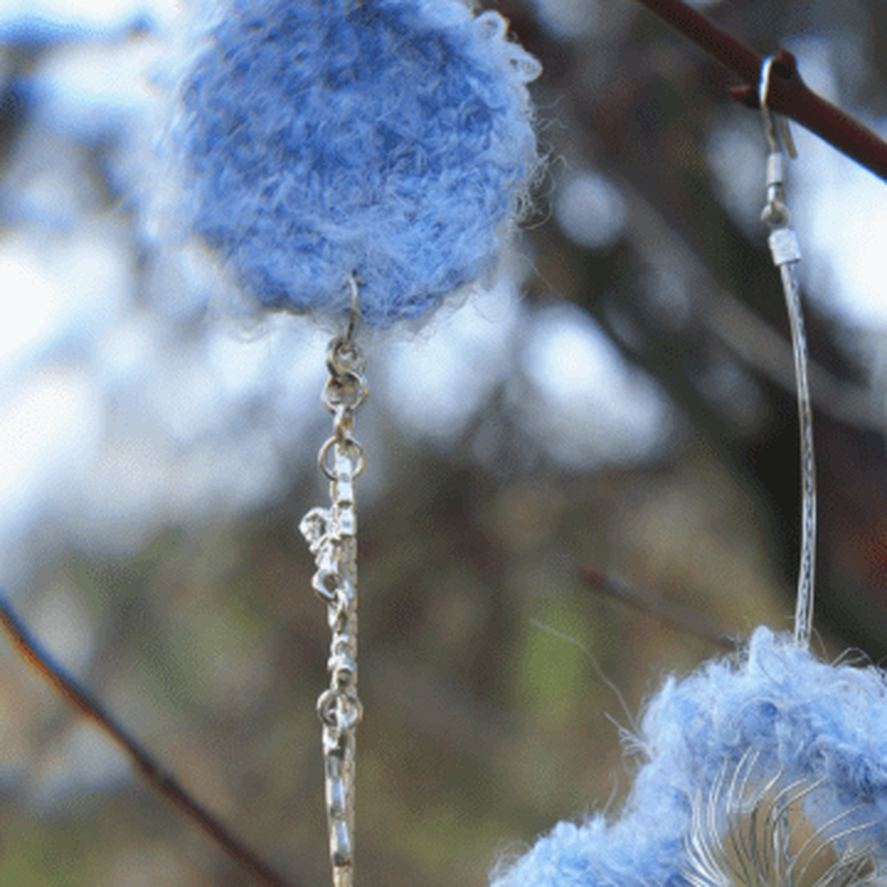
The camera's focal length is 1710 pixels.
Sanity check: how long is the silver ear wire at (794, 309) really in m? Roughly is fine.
close to 0.06 m
